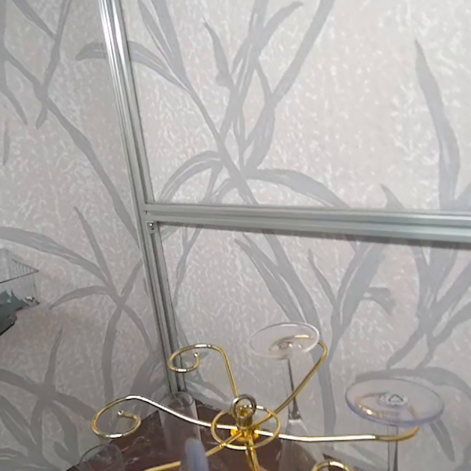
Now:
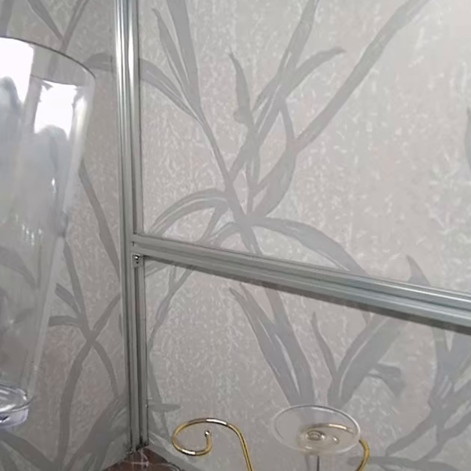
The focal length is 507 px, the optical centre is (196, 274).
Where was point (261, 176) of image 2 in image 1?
[247, 132]
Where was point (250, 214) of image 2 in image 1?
[242, 168]
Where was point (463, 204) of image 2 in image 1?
[422, 129]
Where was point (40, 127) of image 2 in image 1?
moved
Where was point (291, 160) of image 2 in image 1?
[270, 113]
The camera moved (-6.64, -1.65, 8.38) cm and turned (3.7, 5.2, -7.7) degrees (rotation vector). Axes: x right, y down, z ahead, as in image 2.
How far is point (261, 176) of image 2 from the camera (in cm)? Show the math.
Match in image 1: (247, 132)
Lens distortion: small, but non-square pixels can throw off triangulation
Depth by eye ~ 77.1 cm
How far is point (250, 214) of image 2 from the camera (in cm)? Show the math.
Match in image 1: (242, 168)
Lens distortion: small, but non-square pixels can throw off triangulation
Depth by eye ~ 79.9 cm
